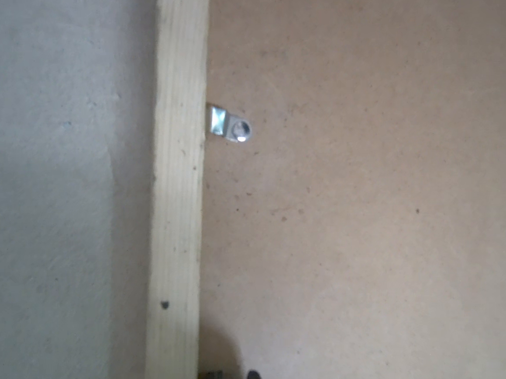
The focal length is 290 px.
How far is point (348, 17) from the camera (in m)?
0.116
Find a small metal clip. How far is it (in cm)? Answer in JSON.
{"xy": [227, 125], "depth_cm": 10.1}
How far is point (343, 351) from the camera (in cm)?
11.9
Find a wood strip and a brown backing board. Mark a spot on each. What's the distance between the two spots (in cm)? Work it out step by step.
Wood strip: pixel (180, 305), depth ≈ 9.3 cm
Brown backing board: pixel (436, 225), depth ≈ 13.1 cm
Gap across the image ≈ 11.1 cm
Depth gap = 13.1 - 9.3 = 3.8 cm
Total distance = √(gap across the image² + depth gap²) = √(11.1² + 3.8²) = 11.7 cm
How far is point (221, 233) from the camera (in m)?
0.104
